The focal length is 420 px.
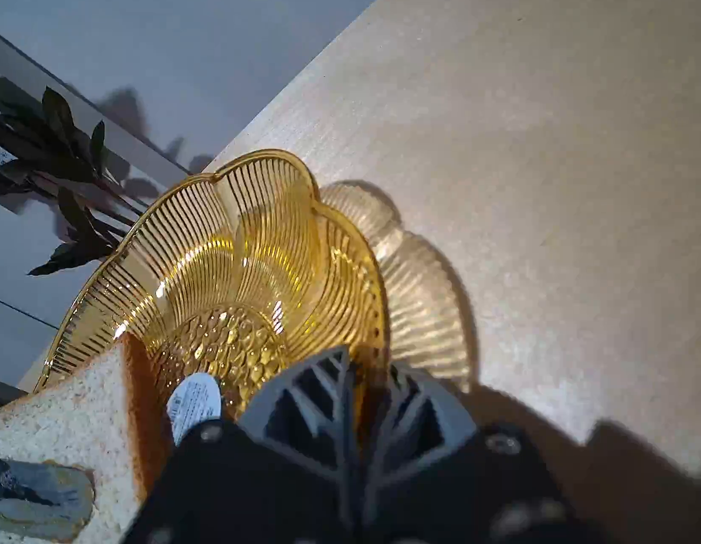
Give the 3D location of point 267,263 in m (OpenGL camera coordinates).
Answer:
(-0.035, 0.003, -0.175)

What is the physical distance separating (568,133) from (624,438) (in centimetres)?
8.6

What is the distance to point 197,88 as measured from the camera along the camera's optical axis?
147.4 cm

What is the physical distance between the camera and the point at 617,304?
0.292 feet

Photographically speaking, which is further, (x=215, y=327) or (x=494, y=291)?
(x=215, y=327)

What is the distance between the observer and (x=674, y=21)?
0.346ft

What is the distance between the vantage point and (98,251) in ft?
4.592

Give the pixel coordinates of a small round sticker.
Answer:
(195, 400)

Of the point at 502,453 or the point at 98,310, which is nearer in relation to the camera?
the point at 502,453

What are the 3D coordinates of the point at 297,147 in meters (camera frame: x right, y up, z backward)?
(-0.031, 0.072, -0.237)

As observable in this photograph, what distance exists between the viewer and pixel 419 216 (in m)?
0.144

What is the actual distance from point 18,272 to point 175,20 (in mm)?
1469

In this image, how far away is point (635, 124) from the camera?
0.338ft

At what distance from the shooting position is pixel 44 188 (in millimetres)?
1327

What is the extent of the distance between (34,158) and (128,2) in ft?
2.007

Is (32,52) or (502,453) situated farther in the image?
(32,52)

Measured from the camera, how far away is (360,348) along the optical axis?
0.375 ft

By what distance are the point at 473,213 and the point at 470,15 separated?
0.389ft
